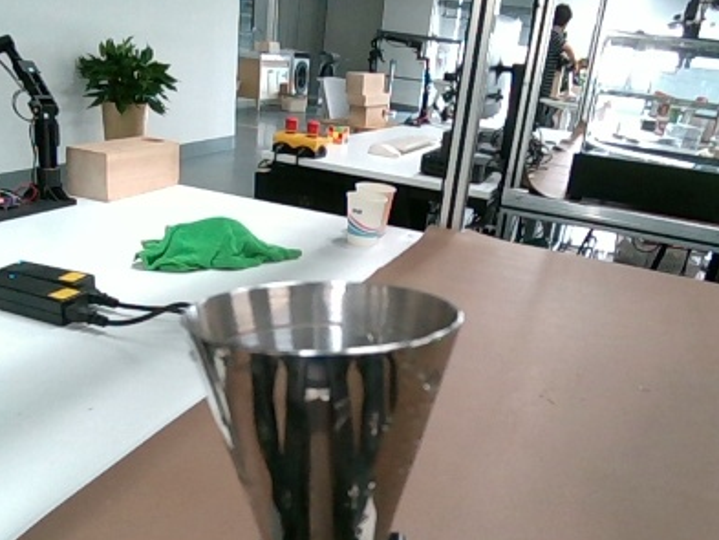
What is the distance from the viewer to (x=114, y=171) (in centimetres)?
135.9

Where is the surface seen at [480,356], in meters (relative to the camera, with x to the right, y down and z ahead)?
(0.140, 0.100, 0.814)

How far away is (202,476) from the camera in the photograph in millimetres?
531

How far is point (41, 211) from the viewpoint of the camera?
1242mm

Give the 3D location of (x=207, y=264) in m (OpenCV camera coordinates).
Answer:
(-0.219, -0.006, 1.037)

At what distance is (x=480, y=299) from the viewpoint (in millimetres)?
1013

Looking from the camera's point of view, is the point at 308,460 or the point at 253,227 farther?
the point at 253,227

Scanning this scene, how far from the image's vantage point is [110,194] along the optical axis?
1.358 metres

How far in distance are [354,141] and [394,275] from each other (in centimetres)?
152.1

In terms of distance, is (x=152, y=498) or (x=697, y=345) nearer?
(x=152, y=498)

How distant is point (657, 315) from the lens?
1029 mm

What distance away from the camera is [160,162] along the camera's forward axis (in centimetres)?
149.5

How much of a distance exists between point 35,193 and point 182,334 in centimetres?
62.3

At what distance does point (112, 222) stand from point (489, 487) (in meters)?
0.883

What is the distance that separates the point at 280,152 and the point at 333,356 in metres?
2.065

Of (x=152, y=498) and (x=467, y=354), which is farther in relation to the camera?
(x=467, y=354)

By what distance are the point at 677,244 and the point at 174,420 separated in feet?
4.963

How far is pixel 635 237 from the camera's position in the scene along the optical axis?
1803 mm

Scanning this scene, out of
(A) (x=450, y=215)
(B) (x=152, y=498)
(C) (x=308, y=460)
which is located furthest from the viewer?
(A) (x=450, y=215)

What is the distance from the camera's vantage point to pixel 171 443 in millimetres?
573

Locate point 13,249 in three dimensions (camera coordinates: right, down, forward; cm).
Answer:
(-49.5, -2.7, 102.7)

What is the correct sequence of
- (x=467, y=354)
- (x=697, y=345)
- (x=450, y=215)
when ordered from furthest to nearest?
(x=450, y=215), (x=697, y=345), (x=467, y=354)

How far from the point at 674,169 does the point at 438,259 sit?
93.0 cm
